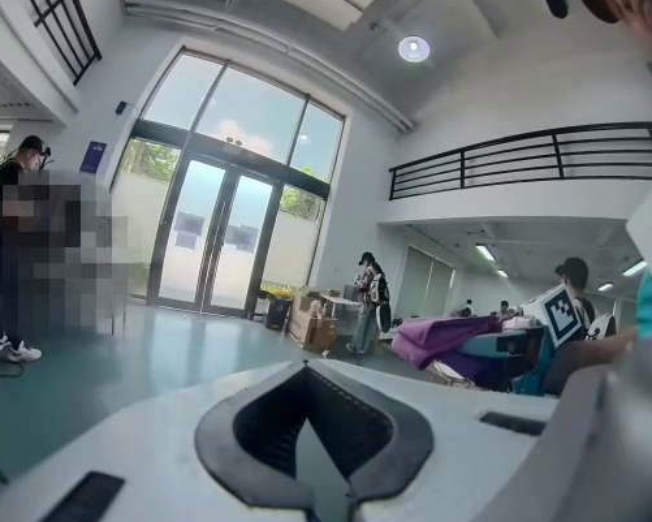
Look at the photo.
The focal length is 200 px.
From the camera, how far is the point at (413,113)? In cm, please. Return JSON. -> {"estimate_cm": 379.2}
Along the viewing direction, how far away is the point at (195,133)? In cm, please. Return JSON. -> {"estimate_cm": 237.6}
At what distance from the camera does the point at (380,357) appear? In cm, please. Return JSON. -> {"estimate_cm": 298.1}
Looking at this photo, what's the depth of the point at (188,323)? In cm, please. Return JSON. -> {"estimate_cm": 220.5}
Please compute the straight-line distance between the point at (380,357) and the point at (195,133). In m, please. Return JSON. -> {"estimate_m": 4.675}
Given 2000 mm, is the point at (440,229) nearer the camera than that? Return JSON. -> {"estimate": false}
